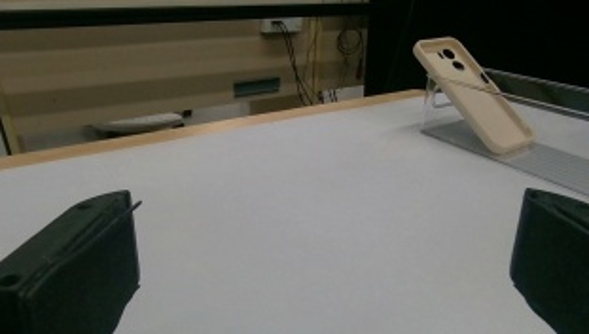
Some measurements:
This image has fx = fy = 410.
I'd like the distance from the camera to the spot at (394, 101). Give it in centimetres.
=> Its depth is about 65.8 centimetres.
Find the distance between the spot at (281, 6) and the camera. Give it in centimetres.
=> The camera is 129.2 centimetres from the spot at (281, 6).
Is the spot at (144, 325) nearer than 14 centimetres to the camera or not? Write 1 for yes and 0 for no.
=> 0
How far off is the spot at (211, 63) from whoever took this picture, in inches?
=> I'd say 61.1 inches.
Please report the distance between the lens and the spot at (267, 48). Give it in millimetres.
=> About 1655 millimetres.
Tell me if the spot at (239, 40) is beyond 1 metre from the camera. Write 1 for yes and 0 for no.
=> 1
